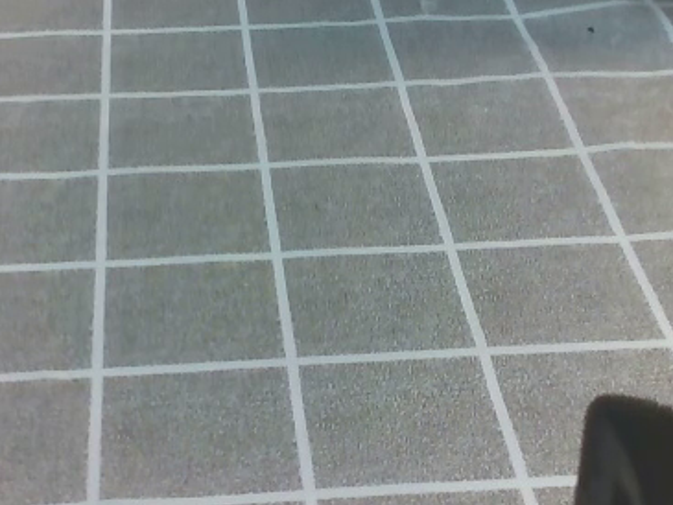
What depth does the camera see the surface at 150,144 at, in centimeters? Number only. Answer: 33.8
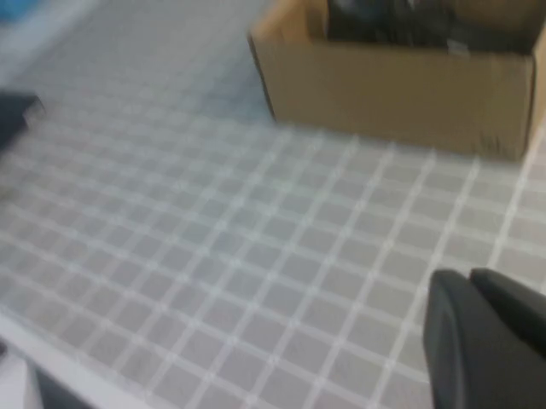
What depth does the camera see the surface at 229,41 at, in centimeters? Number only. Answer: 87.9
